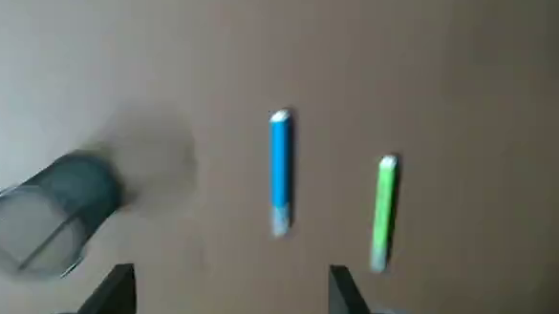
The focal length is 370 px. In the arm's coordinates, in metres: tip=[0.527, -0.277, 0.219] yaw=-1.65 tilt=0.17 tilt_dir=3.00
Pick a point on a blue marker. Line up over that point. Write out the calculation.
Blue marker: pixel (282, 117)
Going straight down, the gripper lands at: (248, 136)
Error right in the picture ≈ 0.033 m
Error up in the picture ≈ 0.019 m
Picture right, in the arm's axes = (cos(yaw), sin(yaw)) = (cos(-1.65), sin(-1.65)) = (-0.079, -0.997)
Picture up, in the arm's axes = (-sin(yaw), cos(yaw)) = (0.997, -0.079)
Move = error right × picture right + error up × picture up = 0.033 × (-0.079, -0.997) + 0.019 × (0.997, -0.079) = (0.016, -0.034) m
Goal = tip + move = (0.527, -0.277) + (0.016, -0.034) = (0.543, -0.311) m
Length of the move = √(0.016² + (-0.034)²) = 0.038 m
Lined up to begin with (within 0.02 m)? 0.038 ≥ 0.02, so no
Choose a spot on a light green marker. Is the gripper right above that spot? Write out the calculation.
Light green marker: pixel (388, 165)
Going straight down, the gripper lands at: (248, 136)
Error right in the picture ≈ 0.138 m
Error up in the picture ≈ -0.030 m
Picture right, in the arm's axes = (cos(yaw), sin(yaw)) = (cos(-1.65), sin(-1.65)) = (-0.079, -0.997)
Picture up, in the arm's axes = (-sin(yaw), cos(yaw)) = (0.997, -0.079)
Move = error right × picture right + error up × picture up = 0.138 × (-0.079, -0.997) + (-0.030) × (0.997, -0.079) = (-0.041, -0.135) m
Goal = tip + move = (0.527, -0.277) + (-0.041, -0.135) = (0.486, -0.412) m
Length of the move = √((-0.041)² + (-0.135)²) = 0.141 m
Lined up (within 0.02 m)? 0.141 ≥ 0.02, so no
